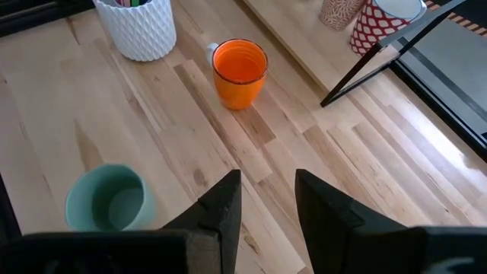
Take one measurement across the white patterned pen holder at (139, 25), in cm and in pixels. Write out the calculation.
True size ≈ 11.4 cm
Edges: (108, 30), (175, 30)
Size in pixels = 175 − 108 = 67 px
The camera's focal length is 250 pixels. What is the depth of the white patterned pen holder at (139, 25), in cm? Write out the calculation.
Distance from the camera = focal length × true size / size in pixels = 250 × 11.4 / 67 = 42.5 cm
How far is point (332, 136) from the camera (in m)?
0.46
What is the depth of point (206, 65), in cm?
49.8
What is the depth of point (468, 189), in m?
0.45
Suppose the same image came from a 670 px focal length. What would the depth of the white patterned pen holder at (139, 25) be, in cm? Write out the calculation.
Distance from the camera = focal length × true size / size in pixels = 670 × 11.4 / 67 = 114.0 cm
